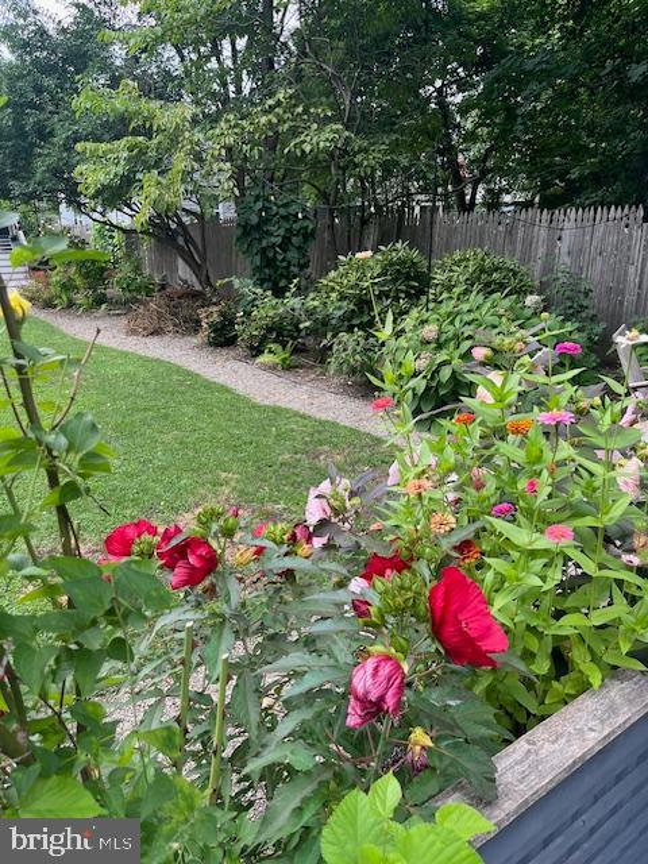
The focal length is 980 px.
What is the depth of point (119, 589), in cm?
158.9
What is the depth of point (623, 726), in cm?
189.2
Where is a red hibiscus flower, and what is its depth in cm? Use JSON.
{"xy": [465, 621], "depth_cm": 165.8}
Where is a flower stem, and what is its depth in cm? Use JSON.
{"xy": [185, 693], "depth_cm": 173.5}
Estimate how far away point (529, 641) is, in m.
1.967
